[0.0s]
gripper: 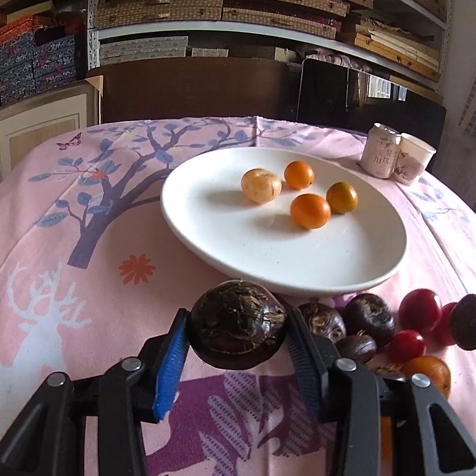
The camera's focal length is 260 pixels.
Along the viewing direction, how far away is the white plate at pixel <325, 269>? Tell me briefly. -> About 21.7 centimetres.
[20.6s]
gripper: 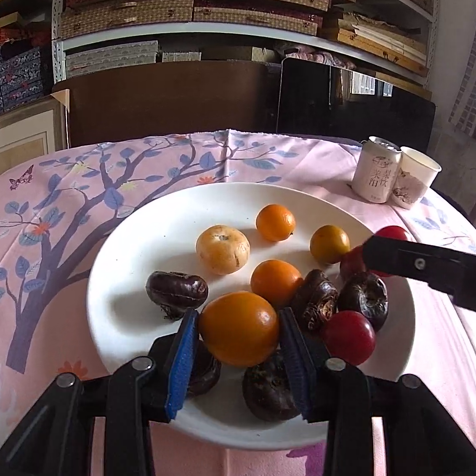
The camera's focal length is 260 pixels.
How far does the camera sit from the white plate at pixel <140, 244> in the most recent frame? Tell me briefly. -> Its depth is about 21.7 centimetres.
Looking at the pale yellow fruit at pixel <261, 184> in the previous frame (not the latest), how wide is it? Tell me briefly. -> 4.2 centimetres wide.
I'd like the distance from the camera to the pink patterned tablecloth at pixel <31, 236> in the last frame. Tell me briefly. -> Its depth is about 23.8 centimetres.
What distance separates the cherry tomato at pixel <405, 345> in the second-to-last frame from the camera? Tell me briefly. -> I'd say 15.2 centimetres.
